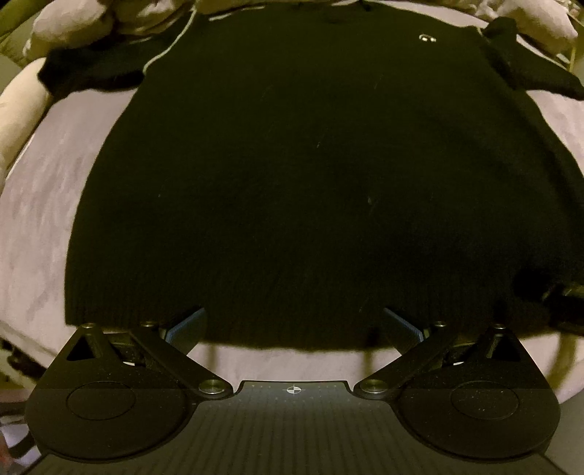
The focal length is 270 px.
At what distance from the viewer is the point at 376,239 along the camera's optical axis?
0.616ft

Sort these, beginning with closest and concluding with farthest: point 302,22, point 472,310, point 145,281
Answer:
point 472,310 → point 145,281 → point 302,22

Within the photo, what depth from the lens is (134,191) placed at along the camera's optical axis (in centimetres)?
22.2

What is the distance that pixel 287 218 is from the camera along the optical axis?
0.662 ft

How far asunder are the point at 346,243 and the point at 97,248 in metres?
0.219

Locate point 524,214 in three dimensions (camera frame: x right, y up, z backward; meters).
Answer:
(0.206, 0.025, -0.174)

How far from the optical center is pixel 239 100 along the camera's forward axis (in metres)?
0.260

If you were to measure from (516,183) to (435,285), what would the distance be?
13.8cm

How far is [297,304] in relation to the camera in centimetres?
18.3

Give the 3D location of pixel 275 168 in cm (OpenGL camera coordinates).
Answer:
(-1.5, 6.1, -21.9)

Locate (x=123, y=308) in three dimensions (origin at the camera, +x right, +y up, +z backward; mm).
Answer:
(-140, -55, -187)

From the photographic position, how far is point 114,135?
0.255 m

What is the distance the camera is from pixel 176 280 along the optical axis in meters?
0.193

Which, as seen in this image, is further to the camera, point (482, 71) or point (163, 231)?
point (482, 71)

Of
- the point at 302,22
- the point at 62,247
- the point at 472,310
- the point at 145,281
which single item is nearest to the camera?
the point at 472,310

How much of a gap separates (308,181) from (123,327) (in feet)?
0.635

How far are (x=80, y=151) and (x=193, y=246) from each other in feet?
0.902

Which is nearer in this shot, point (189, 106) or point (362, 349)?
point (362, 349)

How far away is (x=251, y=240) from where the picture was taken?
199 mm

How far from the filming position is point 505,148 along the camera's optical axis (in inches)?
7.88

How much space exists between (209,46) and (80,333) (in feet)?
1.399

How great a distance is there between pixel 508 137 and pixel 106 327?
432mm

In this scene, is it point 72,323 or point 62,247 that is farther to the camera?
point 62,247
